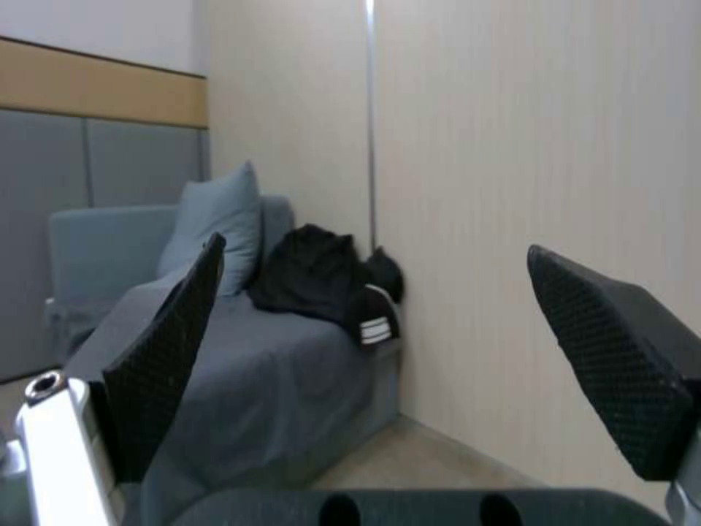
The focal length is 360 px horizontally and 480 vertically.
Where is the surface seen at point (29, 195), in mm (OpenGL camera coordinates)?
(-1368, 220, -1506)

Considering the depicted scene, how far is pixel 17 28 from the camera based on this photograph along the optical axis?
1.45 m

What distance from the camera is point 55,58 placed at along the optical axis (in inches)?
60.20

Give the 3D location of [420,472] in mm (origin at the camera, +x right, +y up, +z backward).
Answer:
(174, -388, -884)

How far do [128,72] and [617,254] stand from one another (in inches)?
79.70

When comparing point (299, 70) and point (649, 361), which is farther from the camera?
point (299, 70)

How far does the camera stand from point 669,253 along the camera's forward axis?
62.5 cm

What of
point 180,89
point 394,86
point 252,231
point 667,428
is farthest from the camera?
point 180,89

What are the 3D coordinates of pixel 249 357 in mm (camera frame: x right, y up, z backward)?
(-210, -145, -739)

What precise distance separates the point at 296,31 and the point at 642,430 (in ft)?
4.91

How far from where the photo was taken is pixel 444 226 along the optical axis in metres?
0.96

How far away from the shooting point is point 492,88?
0.84 metres

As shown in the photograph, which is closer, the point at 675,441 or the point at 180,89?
the point at 675,441

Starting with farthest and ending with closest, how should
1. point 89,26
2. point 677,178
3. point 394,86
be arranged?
point 89,26 → point 394,86 → point 677,178

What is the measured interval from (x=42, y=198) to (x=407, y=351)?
1631mm

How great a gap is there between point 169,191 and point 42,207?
0.53 metres

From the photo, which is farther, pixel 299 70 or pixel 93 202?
pixel 93 202

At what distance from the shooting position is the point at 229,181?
1338 millimetres

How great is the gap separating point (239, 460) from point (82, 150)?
1.53 m

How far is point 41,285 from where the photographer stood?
1.56 metres

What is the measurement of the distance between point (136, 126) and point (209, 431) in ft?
5.13

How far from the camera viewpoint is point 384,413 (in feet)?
3.52

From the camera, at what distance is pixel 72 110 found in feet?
5.19
